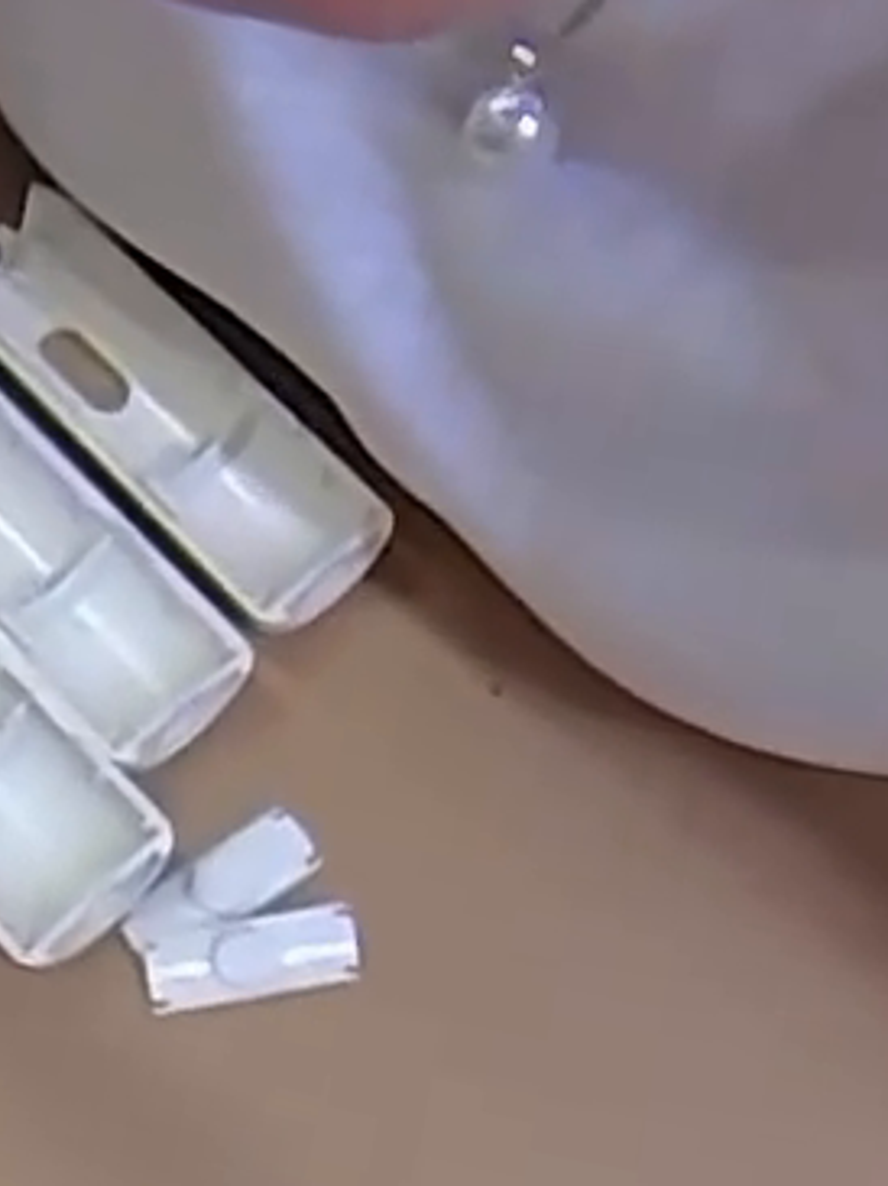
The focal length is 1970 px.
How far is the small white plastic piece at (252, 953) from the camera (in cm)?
32.6
